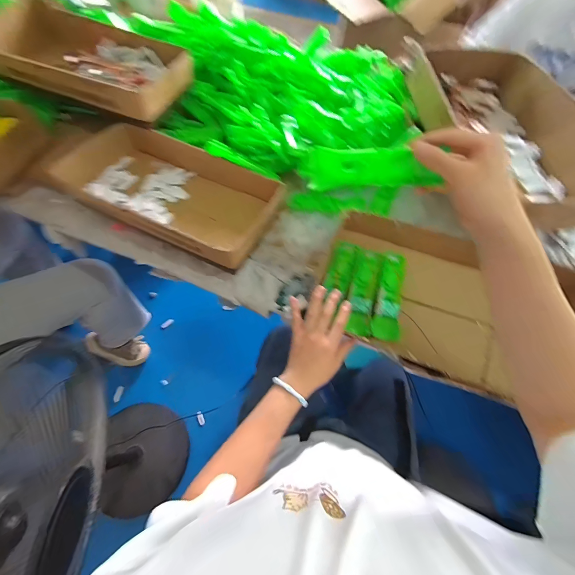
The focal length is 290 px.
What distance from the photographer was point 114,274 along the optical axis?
89.7cm

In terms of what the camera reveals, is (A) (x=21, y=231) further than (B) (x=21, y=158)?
Yes

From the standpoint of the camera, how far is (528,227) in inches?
11.16

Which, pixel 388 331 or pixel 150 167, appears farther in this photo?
pixel 150 167

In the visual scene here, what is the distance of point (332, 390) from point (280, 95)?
107.4cm

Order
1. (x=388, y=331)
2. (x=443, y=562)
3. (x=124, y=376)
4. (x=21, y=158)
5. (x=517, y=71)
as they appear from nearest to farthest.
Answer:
(x=443, y=562), (x=388, y=331), (x=517, y=71), (x=21, y=158), (x=124, y=376)

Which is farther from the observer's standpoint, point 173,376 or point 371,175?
point 173,376

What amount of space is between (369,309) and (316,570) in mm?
381

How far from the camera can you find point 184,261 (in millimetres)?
580

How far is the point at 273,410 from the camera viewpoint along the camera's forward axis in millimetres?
434

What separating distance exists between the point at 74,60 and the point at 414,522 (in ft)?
3.447

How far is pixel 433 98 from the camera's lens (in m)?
0.552

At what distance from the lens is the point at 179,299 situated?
1423 mm

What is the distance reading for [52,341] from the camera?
969 mm

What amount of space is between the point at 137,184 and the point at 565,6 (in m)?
1.259

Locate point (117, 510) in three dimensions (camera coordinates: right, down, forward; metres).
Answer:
(-0.598, 0.787, 1.006)

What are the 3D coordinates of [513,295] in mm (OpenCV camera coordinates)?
(252, 9, 319)

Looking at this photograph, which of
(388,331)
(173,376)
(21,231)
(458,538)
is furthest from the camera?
(173,376)

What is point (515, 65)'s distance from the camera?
57.0 centimetres

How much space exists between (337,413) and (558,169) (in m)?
1.050

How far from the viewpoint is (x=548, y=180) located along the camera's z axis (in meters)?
0.496

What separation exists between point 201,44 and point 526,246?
2.892 ft

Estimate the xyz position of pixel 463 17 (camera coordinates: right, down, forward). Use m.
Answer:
(0.737, -1.130, 1.195)
